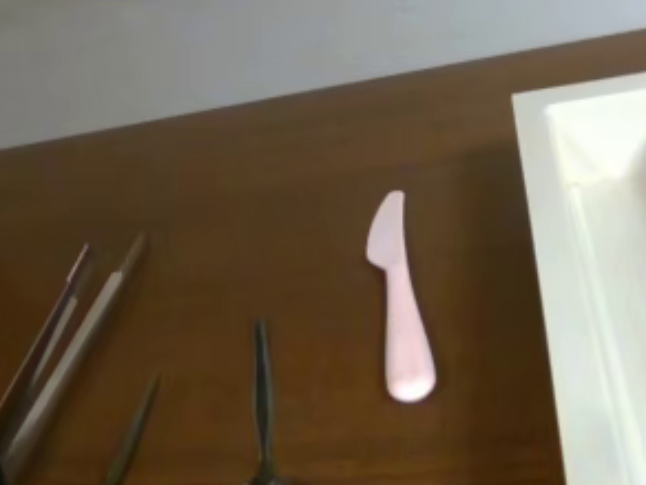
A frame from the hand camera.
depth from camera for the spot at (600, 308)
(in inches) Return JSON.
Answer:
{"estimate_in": 12.5}
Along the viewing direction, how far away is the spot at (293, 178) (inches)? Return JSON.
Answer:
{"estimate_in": 19.6}
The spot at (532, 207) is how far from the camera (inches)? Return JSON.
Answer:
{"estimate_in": 12.0}
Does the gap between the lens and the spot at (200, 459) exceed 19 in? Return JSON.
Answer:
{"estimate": false}
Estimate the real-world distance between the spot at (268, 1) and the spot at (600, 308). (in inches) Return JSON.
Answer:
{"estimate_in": 14.9}
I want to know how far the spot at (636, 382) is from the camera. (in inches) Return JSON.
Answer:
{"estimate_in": 11.1}
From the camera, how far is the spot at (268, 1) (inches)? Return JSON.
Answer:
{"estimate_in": 22.6}
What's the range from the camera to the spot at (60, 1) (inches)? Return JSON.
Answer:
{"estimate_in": 24.0}
